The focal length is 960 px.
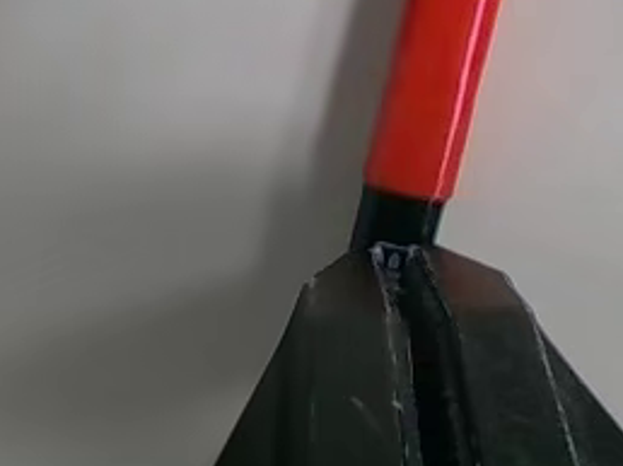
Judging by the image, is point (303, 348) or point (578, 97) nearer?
point (303, 348)

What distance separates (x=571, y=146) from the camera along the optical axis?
0.334 ft

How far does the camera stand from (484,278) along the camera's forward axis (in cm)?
9.1

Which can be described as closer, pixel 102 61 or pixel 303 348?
pixel 303 348

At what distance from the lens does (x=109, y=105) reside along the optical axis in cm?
10.8

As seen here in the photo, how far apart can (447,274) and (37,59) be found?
2.08 inches

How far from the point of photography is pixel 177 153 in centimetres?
10.8

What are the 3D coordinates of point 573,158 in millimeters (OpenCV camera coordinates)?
(28, -8, 102)

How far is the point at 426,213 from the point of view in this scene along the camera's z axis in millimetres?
101

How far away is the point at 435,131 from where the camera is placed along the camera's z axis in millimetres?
98

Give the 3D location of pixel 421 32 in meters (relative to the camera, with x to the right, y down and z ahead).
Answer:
(0.011, -0.020, 0.095)

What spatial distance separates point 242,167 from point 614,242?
0.138 ft

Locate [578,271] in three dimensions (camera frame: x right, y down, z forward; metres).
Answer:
(0.030, 0.004, 0.106)

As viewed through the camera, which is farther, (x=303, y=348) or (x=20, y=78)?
(x=20, y=78)

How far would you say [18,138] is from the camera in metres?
0.111

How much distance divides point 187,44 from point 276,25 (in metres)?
0.010

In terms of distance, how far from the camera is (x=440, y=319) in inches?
3.27

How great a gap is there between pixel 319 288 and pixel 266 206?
0.064 feet

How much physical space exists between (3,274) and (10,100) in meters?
0.022

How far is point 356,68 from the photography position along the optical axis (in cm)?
10.3
